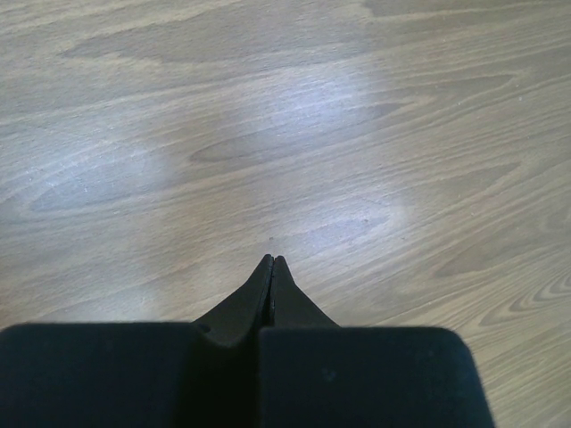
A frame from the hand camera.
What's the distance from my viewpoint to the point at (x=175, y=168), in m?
The camera is 0.220 m from the point at (x=175, y=168).

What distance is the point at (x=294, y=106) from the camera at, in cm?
The depth is 23.4 cm.

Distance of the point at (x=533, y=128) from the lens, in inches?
It's about 11.6 in away.

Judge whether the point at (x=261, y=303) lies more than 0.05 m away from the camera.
Yes

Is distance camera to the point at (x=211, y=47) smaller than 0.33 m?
Yes

